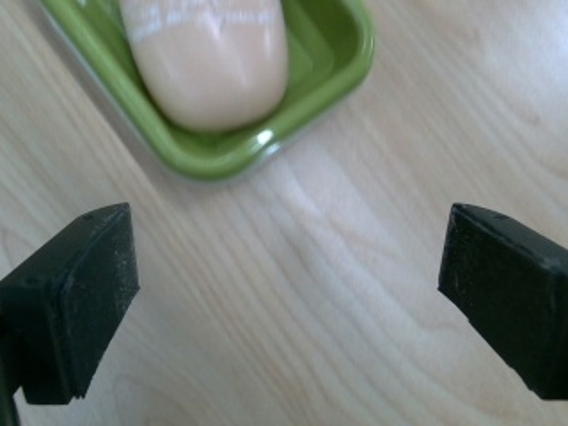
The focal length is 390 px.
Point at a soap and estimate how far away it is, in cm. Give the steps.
Location: (206, 43)
Edges: (137, 65), (288, 65)
Size in pixels = 288 - 137 = 151 px
Actual size: about 5.4 cm
Distance from the camera = focal length * actual size / size in pixels = 390 * 5.4 / 151 = 13.9 cm
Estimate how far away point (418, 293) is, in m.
0.17
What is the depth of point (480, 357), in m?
0.18
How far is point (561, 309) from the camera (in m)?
0.06
